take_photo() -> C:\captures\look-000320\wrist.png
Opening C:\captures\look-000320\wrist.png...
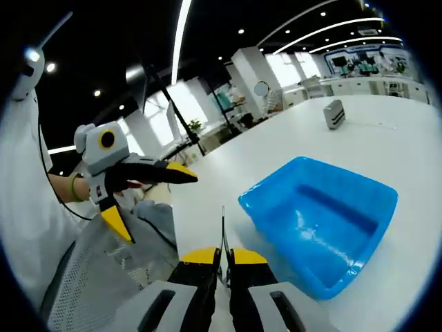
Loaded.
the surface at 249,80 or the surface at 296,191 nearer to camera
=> the surface at 296,191
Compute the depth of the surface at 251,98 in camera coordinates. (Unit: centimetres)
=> roughly 430.0 centimeters
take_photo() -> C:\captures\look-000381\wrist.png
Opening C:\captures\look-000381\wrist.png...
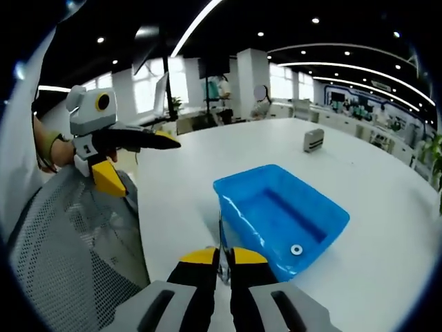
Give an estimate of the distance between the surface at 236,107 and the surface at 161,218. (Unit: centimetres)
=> roughly 493.1 centimeters
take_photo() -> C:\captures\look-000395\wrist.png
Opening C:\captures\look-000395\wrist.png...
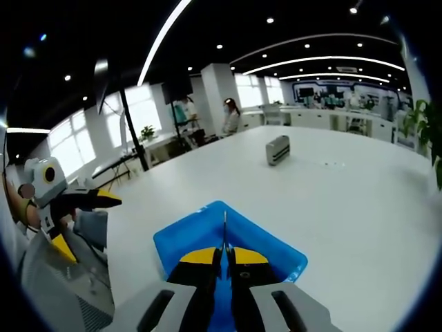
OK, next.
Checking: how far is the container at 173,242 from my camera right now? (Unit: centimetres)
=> roughly 19.9 centimeters
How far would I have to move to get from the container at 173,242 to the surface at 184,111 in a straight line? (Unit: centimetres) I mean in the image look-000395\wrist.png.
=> roughly 183.8 centimeters
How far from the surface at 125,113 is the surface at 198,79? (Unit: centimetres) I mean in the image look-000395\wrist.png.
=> roughly 458.8 centimeters
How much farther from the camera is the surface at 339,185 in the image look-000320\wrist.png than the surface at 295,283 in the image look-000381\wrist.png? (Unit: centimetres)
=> 2.0 centimeters
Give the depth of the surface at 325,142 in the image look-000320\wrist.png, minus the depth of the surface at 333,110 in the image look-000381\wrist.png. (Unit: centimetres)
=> -349.3 centimeters
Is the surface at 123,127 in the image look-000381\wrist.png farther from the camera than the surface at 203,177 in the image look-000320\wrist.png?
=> no
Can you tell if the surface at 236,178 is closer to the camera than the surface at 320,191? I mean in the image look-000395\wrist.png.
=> no
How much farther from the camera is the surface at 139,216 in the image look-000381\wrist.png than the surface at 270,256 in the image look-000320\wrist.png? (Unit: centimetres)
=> 8.1 centimeters
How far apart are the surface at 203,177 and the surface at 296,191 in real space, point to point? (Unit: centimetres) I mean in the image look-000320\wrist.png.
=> roughly 34.1 centimeters
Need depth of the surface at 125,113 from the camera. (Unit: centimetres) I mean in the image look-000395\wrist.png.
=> roughly 68.4 centimeters
